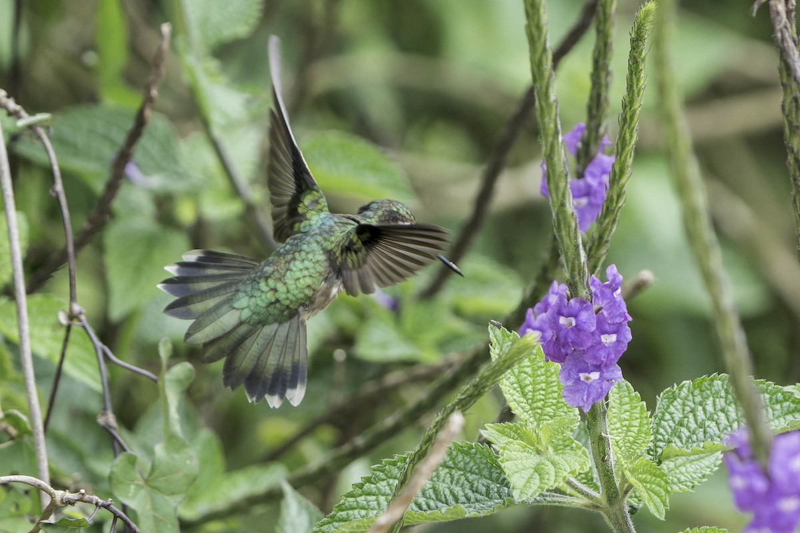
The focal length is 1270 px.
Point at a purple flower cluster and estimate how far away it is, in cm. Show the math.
Position in the image: (583, 336)
Edge pixels: (585, 410), (591, 277)
Apparent size = √((591 − 585)² + (410 − 277)²) = 133 px
Real size ≈ 2.9 cm
Depth = focal length × real size ÷ apparent size = 1270 × 2.9 ÷ 133 = 27.7 cm
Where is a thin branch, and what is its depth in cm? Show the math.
Position in the image: (117, 169)
Edge pixels: (31, 292), (169, 28)
Apparent size = √((169 − 31)² + (292 − 28)²) = 298 px
Real size ≈ 8.8 cm
Depth = focal length × real size ÷ apparent size = 1270 × 8.8 ÷ 298 = 37.5 cm
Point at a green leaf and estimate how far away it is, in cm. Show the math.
Position in the image: (103, 142)
Edge pixels: (23, 137), (197, 177)
Apparent size = √((197 − 23)² + (177 − 137)²) = 179 px
Real size ≈ 6.2 cm
Depth = focal length × real size ÷ apparent size = 1270 × 6.2 ÷ 179 = 44.0 cm
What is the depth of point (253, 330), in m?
0.360
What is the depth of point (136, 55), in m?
0.591
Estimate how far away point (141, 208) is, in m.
0.455
